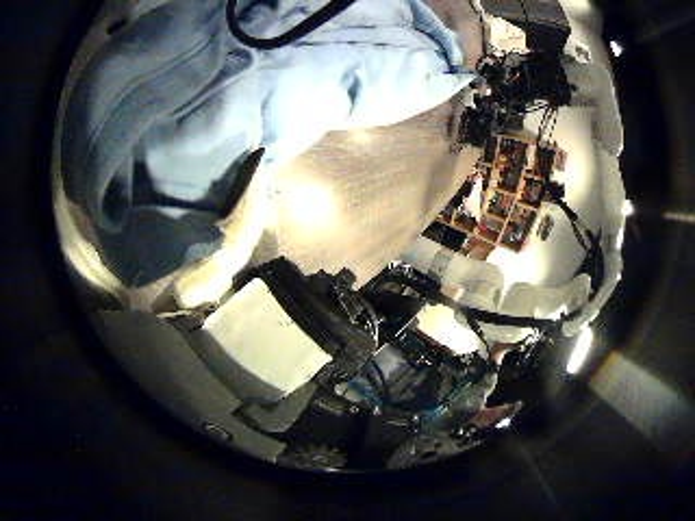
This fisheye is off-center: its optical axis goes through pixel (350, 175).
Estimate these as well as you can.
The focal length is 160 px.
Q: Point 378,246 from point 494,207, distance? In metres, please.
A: Roughly 2.489 m.
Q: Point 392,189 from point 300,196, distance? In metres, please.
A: Roughly 0.125 m.
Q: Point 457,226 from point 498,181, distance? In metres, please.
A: Roughly 0.902 m.
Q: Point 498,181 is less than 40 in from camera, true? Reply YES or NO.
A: NO.
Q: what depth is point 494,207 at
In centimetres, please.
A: Roughly 176.3 cm.
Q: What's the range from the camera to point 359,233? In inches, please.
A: Roughly 7.5 in.
